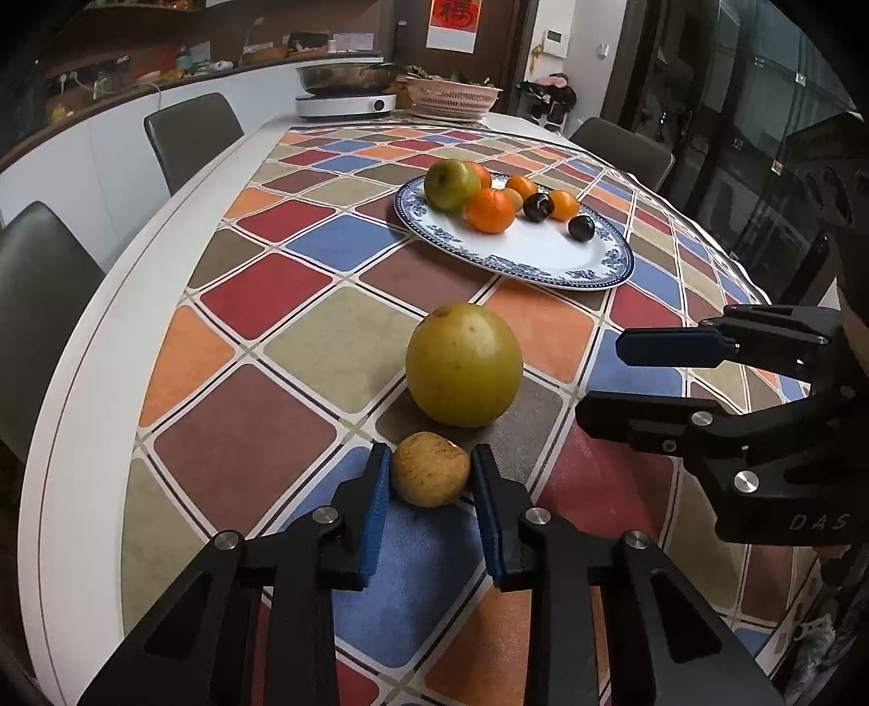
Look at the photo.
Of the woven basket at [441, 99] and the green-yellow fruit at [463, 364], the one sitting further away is the woven basket.
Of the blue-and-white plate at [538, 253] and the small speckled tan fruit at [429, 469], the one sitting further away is the blue-and-white plate.
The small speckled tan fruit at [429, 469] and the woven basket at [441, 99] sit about 0.793 m from each other.
